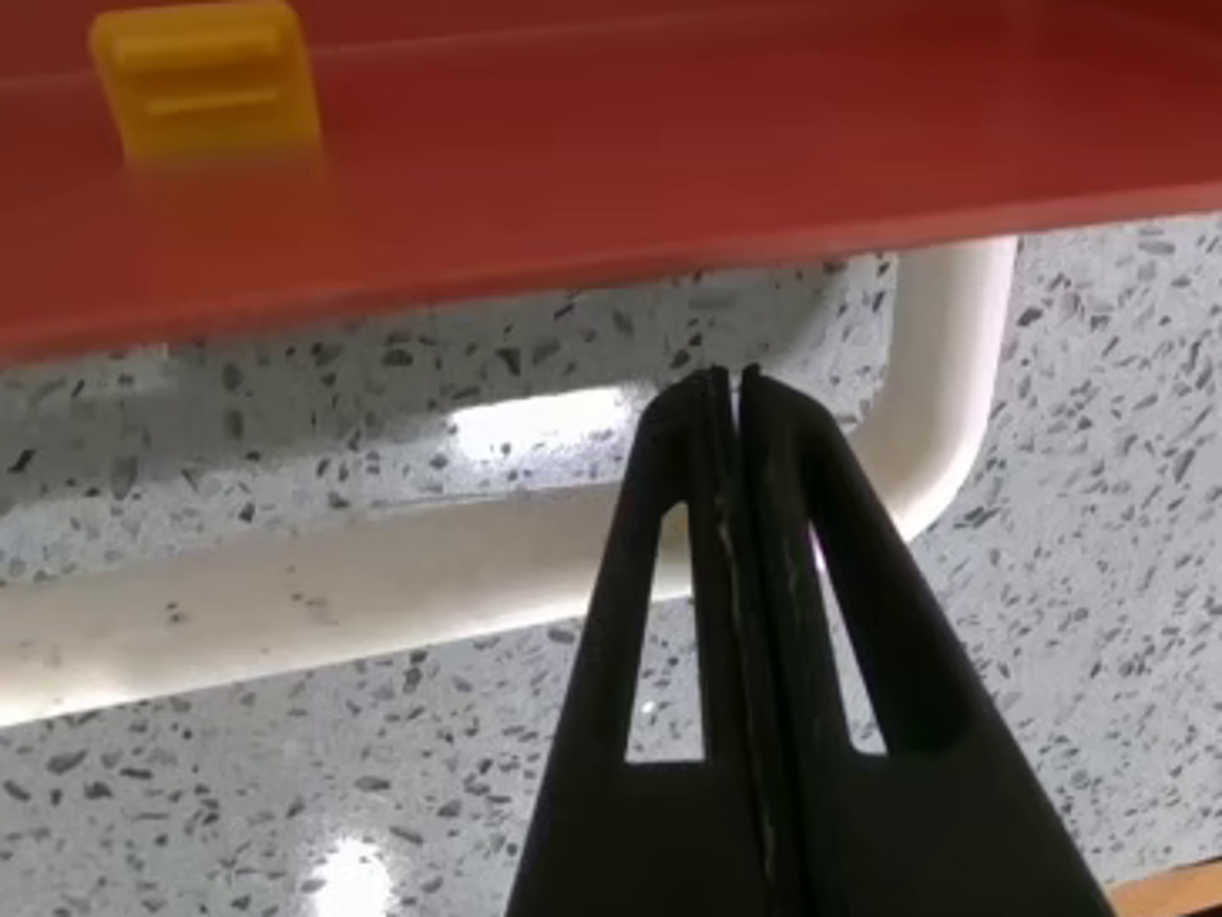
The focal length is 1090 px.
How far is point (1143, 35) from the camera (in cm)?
11.2
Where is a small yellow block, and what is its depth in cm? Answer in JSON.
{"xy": [206, 75], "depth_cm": 8.5}
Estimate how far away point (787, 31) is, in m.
0.123
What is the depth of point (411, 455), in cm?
14.3
